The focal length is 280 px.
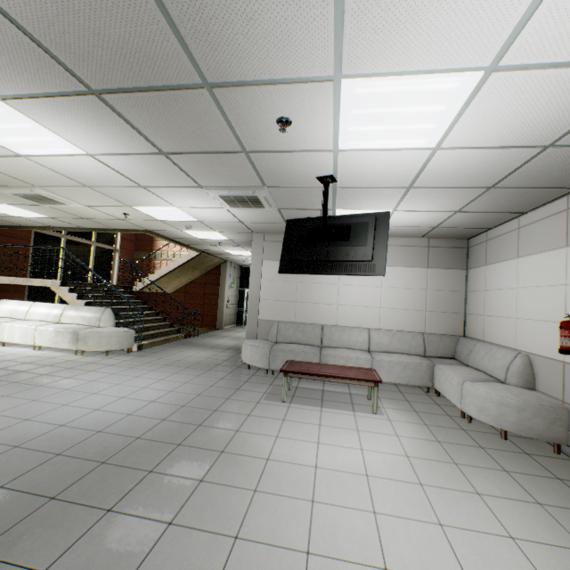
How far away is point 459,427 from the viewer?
4086 millimetres

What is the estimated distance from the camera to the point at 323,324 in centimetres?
690

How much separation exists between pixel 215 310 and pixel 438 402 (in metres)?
10.5

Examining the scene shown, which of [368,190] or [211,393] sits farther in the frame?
[211,393]

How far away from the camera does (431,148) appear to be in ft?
9.50

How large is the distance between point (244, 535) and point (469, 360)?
5.16 metres

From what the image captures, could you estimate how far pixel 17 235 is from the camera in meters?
9.16

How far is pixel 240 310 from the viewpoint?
15.5 meters

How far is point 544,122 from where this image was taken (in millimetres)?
2373

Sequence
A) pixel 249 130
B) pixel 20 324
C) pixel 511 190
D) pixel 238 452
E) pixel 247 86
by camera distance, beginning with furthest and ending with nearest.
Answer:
1. pixel 20 324
2. pixel 511 190
3. pixel 238 452
4. pixel 249 130
5. pixel 247 86

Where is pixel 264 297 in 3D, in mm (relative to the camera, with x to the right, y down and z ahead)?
(-504, 303, 7172)

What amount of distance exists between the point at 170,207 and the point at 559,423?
6774 mm

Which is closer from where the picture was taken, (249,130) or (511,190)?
(249,130)

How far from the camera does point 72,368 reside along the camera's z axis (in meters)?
5.69

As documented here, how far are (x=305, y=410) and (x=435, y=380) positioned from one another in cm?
279

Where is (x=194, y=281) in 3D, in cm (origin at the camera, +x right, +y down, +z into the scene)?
(-442, -15, 1392)

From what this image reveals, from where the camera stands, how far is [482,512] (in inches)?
94.5

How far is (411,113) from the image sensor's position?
238 cm

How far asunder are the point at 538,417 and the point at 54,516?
5.05 m

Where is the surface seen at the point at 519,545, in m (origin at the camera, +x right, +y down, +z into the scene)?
(1.72, 1.90, 2.08)

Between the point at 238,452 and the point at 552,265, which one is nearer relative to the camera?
the point at 238,452

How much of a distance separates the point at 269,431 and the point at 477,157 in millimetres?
3920

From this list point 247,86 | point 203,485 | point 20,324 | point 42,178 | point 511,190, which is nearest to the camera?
point 247,86
